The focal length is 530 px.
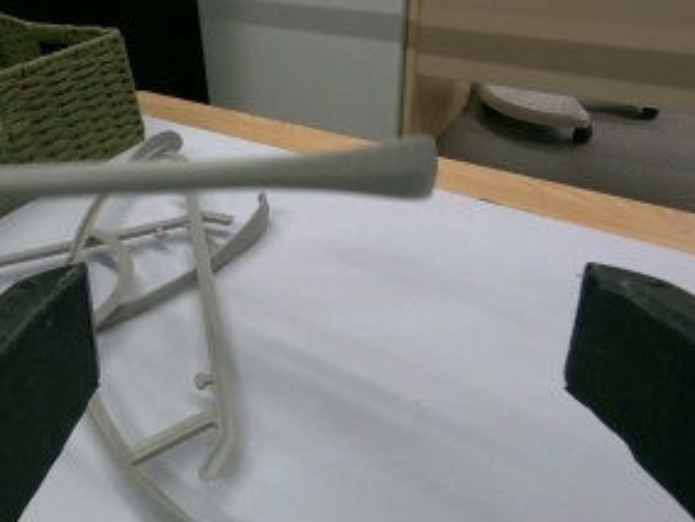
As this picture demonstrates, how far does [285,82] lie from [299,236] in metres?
1.355

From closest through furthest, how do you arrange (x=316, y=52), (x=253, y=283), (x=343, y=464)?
(x=343, y=464) → (x=253, y=283) → (x=316, y=52)

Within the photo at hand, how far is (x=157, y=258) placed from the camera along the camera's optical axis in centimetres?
40.7

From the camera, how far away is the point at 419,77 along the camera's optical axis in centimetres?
155.3

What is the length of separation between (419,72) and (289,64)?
401 millimetres

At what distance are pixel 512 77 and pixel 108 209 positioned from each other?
1213mm

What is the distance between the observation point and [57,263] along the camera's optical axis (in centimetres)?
40.2

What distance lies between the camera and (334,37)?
1.527 m

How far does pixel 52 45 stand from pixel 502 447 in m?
0.631

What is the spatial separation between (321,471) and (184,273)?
0.624ft

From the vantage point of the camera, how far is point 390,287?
0.382 m

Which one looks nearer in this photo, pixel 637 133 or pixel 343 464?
pixel 343 464

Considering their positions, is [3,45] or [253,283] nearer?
[253,283]

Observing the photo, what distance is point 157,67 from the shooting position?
1476 millimetres

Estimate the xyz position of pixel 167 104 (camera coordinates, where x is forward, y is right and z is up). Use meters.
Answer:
(0.674, -0.237, 0.207)

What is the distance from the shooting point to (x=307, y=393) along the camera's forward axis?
12.19 inches

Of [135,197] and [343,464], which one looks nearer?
[343,464]

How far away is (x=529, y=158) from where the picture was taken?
1.744m

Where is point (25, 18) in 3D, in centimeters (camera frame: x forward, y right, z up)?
(114.7, -75.0, 56.8)

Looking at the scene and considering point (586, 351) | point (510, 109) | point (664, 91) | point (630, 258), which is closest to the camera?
point (586, 351)

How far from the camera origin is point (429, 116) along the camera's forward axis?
67.87 inches

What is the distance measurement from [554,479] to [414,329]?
0.115 m

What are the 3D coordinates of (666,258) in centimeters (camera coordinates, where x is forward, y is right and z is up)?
(40.9, 22.7, 0.2)
